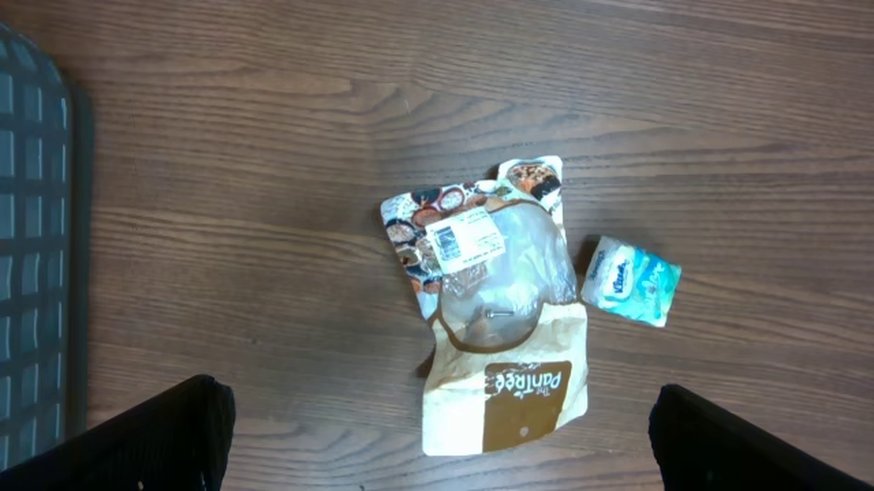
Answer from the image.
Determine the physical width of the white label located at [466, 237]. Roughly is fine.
Around 5 cm
